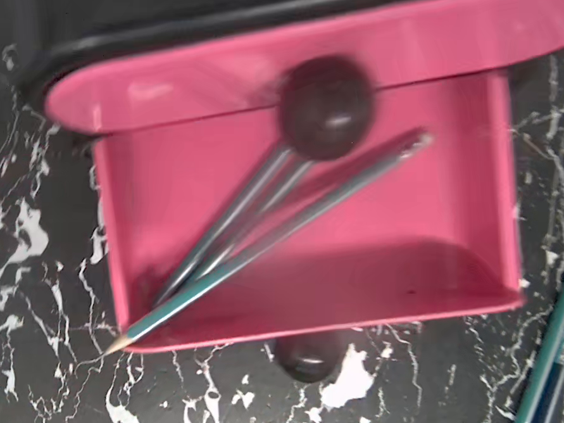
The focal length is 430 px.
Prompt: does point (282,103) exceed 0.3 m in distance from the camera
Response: No.

